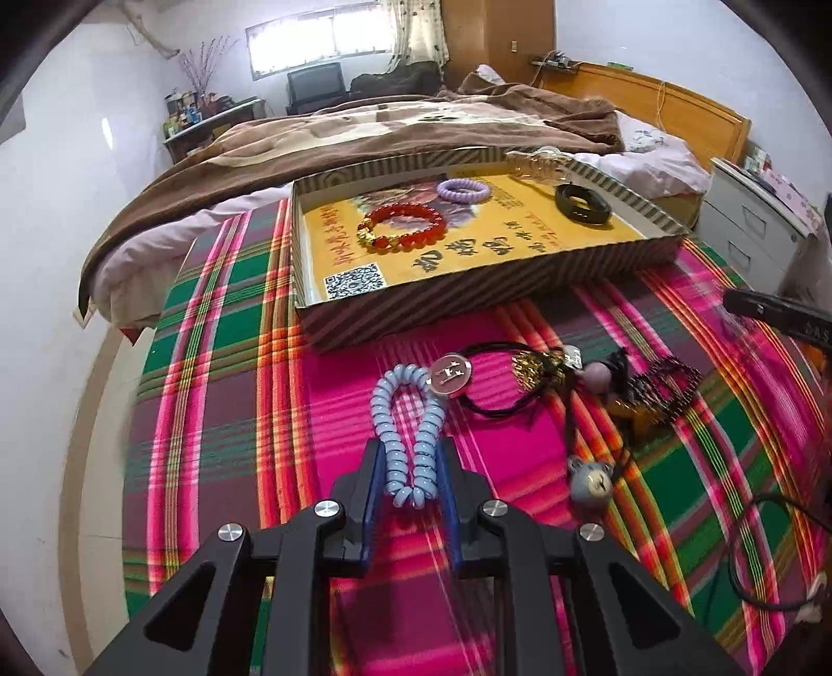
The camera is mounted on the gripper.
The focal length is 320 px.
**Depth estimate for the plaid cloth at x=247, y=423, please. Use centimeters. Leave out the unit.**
15.0

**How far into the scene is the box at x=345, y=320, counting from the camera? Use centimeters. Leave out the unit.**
15.9

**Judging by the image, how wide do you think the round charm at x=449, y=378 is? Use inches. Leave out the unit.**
0.7

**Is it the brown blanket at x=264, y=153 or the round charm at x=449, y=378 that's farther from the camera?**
brown blanket

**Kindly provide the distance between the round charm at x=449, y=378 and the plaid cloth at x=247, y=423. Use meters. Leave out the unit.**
0.106

